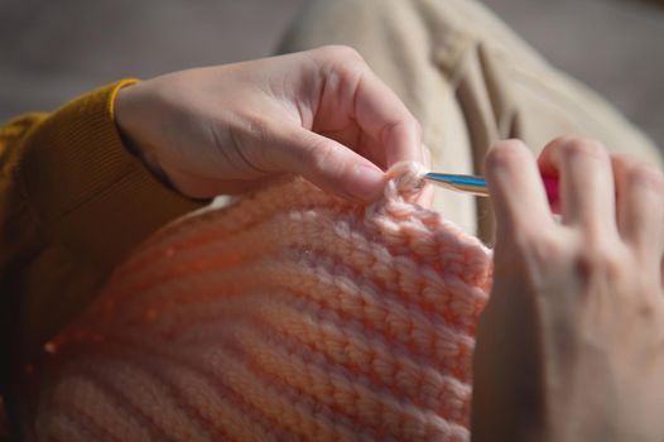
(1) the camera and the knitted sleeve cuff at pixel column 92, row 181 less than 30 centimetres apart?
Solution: No.
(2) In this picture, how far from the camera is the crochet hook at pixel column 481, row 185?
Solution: 48.8 centimetres.
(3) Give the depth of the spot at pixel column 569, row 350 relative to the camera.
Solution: 42.4 centimetres.
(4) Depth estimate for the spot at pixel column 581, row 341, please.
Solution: 42.4 centimetres.
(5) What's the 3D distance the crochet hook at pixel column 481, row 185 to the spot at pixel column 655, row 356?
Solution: 11.1 centimetres.
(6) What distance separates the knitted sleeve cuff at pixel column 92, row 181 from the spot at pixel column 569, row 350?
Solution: 30.7 centimetres.
